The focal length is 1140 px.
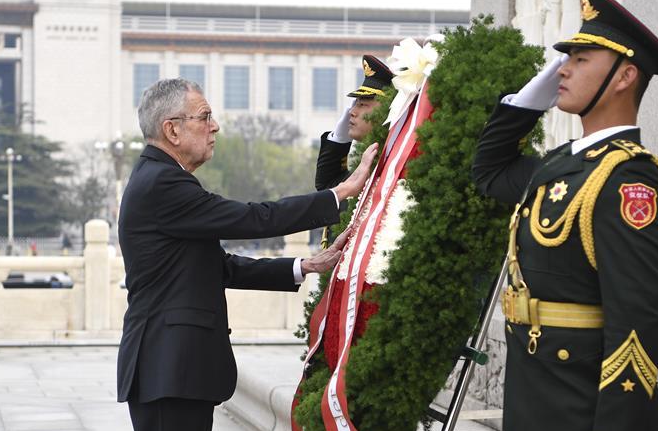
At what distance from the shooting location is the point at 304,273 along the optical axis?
3347 mm

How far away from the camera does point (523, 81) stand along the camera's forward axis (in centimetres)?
278

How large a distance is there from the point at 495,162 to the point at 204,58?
226 feet

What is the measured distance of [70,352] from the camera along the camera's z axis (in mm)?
11599

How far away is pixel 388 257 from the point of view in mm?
2792

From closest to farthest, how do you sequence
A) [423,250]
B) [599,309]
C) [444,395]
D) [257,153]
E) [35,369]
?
[599,309] → [423,250] → [444,395] → [35,369] → [257,153]

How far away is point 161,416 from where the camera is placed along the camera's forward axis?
10.1ft

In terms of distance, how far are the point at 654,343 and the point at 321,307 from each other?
1.19 metres

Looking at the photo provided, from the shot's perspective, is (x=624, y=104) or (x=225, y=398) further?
(x=225, y=398)

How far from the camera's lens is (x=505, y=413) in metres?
2.43

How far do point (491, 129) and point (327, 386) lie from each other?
0.81 meters

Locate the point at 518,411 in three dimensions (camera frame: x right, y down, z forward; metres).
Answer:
(0.39, 0.41, 2.37)

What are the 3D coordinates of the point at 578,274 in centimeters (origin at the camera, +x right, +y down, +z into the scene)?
(50, 12, 227)

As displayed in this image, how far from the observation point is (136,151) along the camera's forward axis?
5139cm

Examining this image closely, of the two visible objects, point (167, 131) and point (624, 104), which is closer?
point (624, 104)

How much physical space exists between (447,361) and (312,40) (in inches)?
2713

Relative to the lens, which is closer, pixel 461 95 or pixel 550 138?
pixel 461 95

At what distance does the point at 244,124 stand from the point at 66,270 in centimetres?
5019

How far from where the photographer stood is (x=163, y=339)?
3.07 meters

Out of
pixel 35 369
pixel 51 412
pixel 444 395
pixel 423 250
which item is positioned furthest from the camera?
pixel 35 369

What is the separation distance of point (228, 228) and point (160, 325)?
1.06 ft

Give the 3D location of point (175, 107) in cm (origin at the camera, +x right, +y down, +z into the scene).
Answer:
(-42, -30, 312)

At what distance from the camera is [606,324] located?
7.12 ft
